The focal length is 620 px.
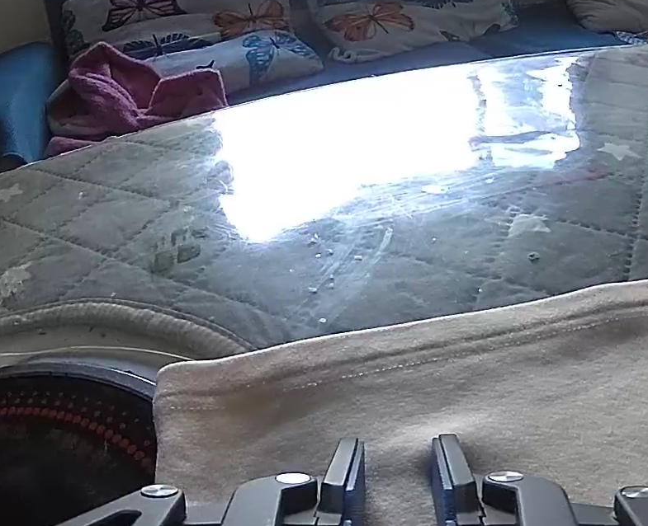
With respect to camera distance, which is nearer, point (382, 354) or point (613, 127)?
point (382, 354)

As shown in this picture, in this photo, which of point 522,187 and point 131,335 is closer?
point 131,335

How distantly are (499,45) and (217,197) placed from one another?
56.93 inches

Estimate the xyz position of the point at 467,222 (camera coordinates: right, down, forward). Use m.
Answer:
(0.063, -0.018, 0.265)

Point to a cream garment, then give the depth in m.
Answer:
[643,385], 0.170 m

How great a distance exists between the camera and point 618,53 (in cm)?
44.8

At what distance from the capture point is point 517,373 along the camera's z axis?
18.4 centimetres

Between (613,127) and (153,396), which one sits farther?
(613,127)

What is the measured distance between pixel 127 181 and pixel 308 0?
1373 millimetres

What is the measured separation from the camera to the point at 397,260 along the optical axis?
24.8 centimetres

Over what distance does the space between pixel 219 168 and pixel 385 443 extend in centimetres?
21.3

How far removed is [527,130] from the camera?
336 millimetres

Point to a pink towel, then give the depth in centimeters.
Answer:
[123, 88], 121.3 centimeters

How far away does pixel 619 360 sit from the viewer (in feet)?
0.59

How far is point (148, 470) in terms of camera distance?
18.1 cm

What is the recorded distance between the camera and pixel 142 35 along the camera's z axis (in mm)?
1416

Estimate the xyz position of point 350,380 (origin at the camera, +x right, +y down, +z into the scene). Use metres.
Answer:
(0.008, 0.037, 0.191)

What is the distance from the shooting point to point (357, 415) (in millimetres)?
180

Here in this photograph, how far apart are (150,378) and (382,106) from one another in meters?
0.24
